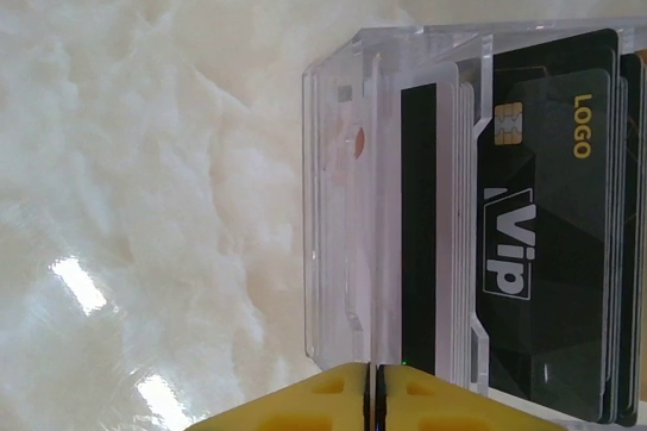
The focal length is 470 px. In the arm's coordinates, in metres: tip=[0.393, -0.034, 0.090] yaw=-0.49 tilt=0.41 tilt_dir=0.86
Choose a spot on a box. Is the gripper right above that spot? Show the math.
Box: pixel (338, 164)
Where the gripper would land: (361, 320)
Error right in the picture ≈ -0.007 m
Error up in the picture ≈ 0.047 m
Picture right, in the arm's axes = (cos(yaw), sin(yaw)) = (cos(-0.49), sin(-0.49)) = (0.882, -0.471)
Picture up, in the arm's axes = (-sin(yaw), cos(yaw)) = (0.471, 0.882)
Move = error right · picture right + error up · picture up = -0.007 · (0.882, -0.471) + 0.047 · (0.471, 0.882) = (0.016, 0.045) m
Target = tip + move = (0.393, -0.034) + (0.016, 0.045) = (0.409, 0.011) m
Length of the move = √(0.016² + 0.045²) = 0.048 m
Lined up (within 0.02 m)? 0.048 ≥ 0.02, so no
